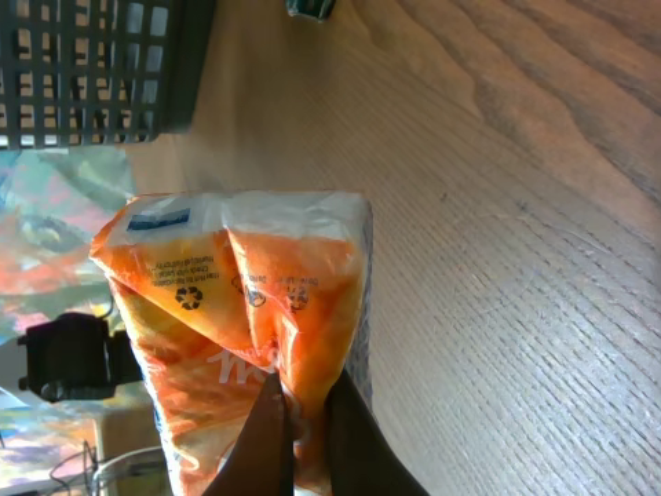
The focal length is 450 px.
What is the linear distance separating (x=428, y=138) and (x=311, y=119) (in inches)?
4.11

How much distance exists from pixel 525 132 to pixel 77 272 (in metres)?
1.15

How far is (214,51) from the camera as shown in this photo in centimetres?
42.7

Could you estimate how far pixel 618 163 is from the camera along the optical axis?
0.474 ft

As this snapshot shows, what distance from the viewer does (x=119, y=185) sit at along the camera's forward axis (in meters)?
0.98

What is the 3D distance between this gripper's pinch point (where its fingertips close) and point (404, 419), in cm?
15.3

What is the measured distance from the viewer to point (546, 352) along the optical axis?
0.547 feet

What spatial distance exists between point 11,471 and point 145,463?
478mm

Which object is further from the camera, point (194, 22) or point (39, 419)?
point (39, 419)

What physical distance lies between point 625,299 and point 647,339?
1.3 cm

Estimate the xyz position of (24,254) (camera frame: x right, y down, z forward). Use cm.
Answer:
(-71.3, 1.4, 98.2)

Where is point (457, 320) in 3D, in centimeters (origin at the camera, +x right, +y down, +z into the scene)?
(5.5, 3.1, 19.9)

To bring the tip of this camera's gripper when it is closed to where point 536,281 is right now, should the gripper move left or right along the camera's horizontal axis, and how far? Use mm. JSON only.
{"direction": "right", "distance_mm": 82}

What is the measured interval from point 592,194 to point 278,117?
22.6cm

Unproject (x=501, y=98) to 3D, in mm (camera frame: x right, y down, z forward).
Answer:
(66, -58, 176)

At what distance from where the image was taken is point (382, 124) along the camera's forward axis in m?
0.23

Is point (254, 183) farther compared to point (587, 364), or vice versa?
point (254, 183)

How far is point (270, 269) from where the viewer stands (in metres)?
0.08

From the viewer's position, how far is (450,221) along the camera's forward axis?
0.656 feet

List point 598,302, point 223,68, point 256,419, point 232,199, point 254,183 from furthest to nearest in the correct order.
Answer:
point 223,68 > point 254,183 > point 598,302 > point 232,199 > point 256,419

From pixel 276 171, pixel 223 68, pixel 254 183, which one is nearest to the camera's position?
pixel 276 171

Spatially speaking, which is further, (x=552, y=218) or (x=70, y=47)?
(x=70, y=47)

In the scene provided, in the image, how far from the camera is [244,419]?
9.7 centimetres

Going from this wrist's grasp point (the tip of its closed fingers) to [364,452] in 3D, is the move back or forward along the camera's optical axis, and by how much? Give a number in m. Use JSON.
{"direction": "back", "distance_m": 0.032}

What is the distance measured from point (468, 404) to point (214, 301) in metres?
0.15

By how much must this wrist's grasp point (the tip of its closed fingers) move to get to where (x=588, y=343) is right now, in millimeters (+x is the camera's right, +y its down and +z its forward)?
(93, -3, 60)

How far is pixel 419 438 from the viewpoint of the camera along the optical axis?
0.22 m
